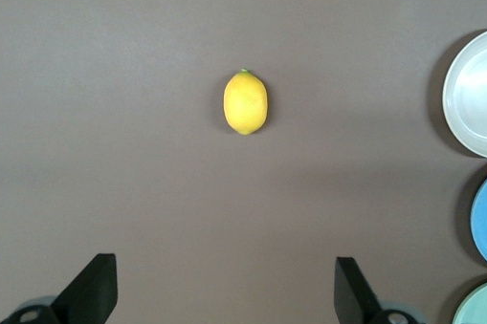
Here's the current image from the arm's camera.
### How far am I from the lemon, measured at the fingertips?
About 14.2 in

